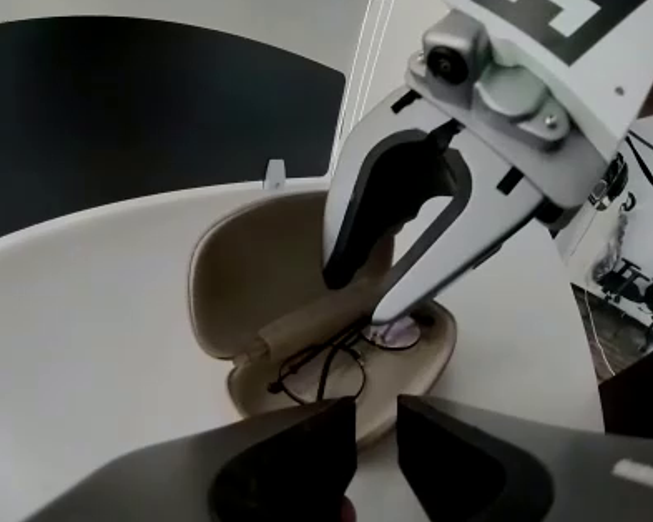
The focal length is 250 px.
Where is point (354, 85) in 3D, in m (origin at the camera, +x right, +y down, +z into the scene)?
(0.087, -0.711, 0.911)

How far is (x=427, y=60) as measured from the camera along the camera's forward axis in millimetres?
82

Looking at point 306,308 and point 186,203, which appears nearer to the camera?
point 306,308

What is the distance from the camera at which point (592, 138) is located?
0.057 metres

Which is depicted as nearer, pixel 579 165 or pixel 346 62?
pixel 579 165

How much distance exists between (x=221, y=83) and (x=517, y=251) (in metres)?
0.642

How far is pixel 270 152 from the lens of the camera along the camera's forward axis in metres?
0.464

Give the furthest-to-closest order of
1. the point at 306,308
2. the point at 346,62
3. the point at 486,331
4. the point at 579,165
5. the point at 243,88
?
the point at 346,62, the point at 243,88, the point at 486,331, the point at 306,308, the point at 579,165

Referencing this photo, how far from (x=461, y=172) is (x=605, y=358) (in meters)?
2.440

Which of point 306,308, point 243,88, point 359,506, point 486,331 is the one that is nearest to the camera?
point 359,506

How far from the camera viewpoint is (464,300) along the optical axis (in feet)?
0.853

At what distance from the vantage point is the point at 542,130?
67 mm

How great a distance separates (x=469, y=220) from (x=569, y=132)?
5.5cm

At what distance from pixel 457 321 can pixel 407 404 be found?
173 millimetres

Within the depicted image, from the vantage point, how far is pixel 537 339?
20.8 centimetres

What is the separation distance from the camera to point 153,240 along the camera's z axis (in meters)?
0.279

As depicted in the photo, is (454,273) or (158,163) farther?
(158,163)

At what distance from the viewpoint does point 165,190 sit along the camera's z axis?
1.184 ft

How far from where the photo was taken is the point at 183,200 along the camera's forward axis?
0.391 metres

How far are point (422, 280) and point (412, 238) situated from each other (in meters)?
0.316

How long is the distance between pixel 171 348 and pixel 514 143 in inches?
8.94

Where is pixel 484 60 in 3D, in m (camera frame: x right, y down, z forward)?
(0.057, -0.081, 0.071)

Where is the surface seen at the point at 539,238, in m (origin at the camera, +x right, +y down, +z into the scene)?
(0.666, -0.084, 0.621)
